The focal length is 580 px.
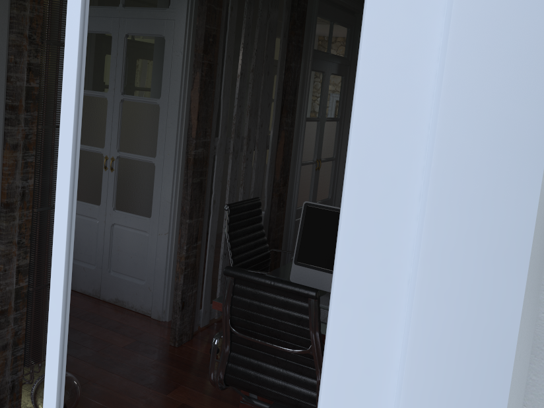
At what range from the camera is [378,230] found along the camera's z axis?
0.37m

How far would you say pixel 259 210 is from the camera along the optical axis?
402cm

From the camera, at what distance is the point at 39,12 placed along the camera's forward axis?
2.59 meters

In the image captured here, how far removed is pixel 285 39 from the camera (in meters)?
4.64

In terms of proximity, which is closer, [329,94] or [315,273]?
[315,273]

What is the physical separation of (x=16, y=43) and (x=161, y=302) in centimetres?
234

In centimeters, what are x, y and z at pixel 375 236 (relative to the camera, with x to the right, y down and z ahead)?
(7, 2, 37)

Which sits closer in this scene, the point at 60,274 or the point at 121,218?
the point at 60,274

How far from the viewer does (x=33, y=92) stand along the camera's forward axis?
2654 millimetres

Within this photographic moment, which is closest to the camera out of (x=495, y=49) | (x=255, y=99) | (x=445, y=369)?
(x=495, y=49)

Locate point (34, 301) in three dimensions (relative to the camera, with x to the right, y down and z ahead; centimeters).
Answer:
(-116, 47, 290)

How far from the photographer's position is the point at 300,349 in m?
2.44

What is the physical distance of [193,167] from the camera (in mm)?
3756

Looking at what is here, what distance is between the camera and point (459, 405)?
1.14 feet

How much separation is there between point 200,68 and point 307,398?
2.09 meters

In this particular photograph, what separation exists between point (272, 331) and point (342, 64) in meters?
3.92

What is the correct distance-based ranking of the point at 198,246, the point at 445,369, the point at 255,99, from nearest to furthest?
the point at 445,369
the point at 198,246
the point at 255,99

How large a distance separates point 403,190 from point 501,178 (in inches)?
2.4

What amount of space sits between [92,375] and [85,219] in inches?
58.7

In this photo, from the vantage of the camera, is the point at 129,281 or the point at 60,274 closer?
the point at 60,274

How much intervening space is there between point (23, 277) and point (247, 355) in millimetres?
1147

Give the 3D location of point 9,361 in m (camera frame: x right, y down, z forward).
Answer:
(-1.26, 0.75, 2.86)

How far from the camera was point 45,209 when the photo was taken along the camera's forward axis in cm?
283
